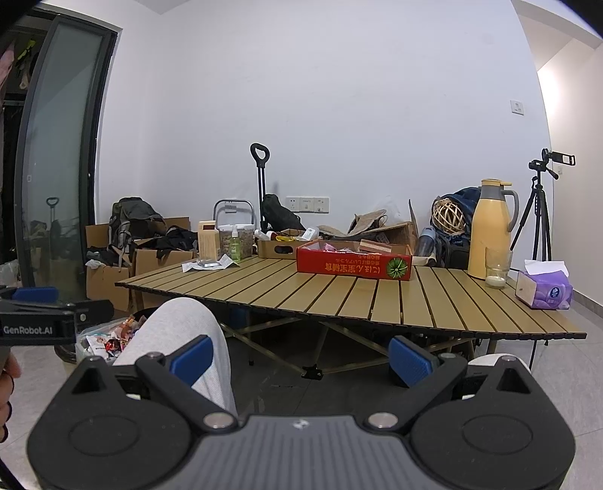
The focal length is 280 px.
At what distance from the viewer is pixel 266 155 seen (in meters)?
1.40

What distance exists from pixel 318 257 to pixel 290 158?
983 millimetres

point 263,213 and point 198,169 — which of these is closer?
point 263,213

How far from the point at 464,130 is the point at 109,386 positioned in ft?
5.50

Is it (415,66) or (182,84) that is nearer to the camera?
(415,66)

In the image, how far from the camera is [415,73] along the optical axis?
1197mm

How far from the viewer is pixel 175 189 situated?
1.79 meters

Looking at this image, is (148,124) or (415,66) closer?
(415,66)

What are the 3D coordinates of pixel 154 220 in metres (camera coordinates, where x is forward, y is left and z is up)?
(1.671, 0.990, 0.351)

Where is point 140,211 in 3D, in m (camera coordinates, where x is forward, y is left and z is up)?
(1.658, 1.110, 0.421)

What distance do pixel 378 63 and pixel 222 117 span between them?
1042mm

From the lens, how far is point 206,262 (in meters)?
0.93

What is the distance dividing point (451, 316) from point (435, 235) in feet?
2.36

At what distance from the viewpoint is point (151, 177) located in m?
1.83

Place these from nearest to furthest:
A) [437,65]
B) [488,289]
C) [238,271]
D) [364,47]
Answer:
[488,289] → [238,271] → [437,65] → [364,47]

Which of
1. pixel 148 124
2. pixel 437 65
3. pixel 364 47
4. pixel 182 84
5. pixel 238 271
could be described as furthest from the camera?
pixel 148 124

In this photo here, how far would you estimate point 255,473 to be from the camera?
4.1 cm

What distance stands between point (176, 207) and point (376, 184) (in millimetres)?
1353

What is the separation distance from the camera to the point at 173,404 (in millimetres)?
61

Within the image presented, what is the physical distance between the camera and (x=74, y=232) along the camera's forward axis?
4.975 ft

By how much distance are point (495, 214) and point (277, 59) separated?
1568mm

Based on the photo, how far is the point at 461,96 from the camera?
114.9 cm

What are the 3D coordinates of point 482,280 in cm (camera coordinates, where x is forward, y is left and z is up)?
(70.7, -53.5, -2.4)
